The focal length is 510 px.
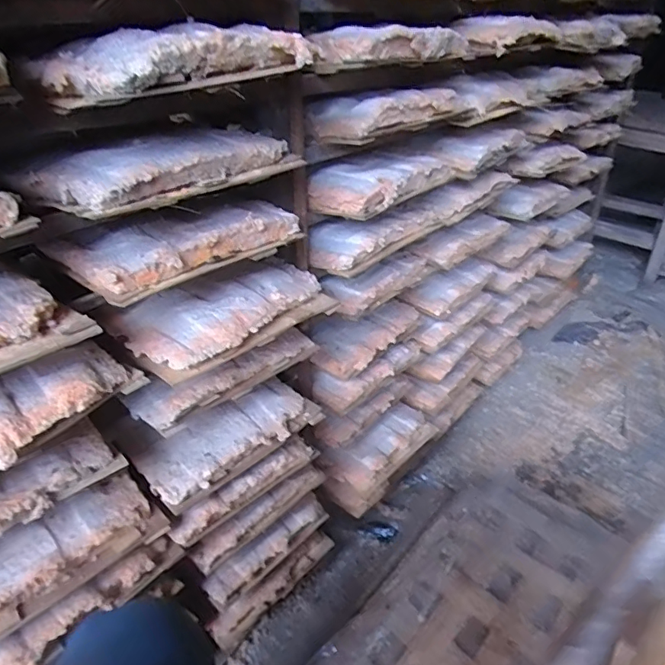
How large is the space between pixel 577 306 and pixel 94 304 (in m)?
1.467

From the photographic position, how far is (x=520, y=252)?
1.031 m

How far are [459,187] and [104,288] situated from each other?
0.567 meters

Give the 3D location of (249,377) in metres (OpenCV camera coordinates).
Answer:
(-0.095, 0.052, 0.583)

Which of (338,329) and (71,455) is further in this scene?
(338,329)

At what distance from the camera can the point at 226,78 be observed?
0.409m

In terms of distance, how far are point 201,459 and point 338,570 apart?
45.0 centimetres

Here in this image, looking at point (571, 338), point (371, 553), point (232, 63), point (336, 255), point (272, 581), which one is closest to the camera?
point (232, 63)

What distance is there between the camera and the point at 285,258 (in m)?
0.629

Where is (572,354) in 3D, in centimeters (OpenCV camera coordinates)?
(65.6, 6.2, 138.9)

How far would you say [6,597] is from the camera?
460mm

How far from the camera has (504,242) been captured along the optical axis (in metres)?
1.004

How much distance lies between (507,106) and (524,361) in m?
0.772

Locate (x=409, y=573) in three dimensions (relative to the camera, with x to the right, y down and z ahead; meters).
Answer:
(0.090, 0.281, 0.594)

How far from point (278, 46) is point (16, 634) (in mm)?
582

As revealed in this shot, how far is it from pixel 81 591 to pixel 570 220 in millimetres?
1262

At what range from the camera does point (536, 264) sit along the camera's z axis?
1.112m

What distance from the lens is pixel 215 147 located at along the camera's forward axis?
0.456 metres

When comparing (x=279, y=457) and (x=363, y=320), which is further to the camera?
(x=363, y=320)

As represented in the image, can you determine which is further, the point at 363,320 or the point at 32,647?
the point at 363,320

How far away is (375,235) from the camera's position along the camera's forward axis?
0.665m

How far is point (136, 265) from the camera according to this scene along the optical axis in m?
0.431

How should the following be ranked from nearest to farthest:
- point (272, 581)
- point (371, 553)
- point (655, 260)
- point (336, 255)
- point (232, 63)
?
point (232, 63), point (336, 255), point (272, 581), point (371, 553), point (655, 260)
